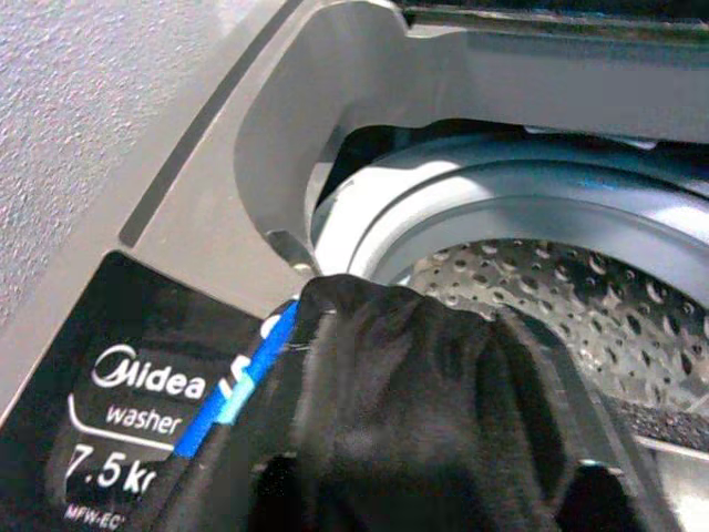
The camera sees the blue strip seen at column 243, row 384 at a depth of 3.3 inches.
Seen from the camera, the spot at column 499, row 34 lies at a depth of 12.6 inches.
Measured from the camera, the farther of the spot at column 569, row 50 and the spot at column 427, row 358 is the spot at column 569, row 50.
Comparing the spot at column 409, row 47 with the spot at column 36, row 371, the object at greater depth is the spot at column 409, row 47.
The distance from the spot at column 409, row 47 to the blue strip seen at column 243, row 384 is 11.9 inches.
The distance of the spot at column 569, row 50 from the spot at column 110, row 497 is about 14.7 inches.
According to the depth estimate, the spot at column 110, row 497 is 3.8 inches from the camera.
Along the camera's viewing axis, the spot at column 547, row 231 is 18.3 inches out.
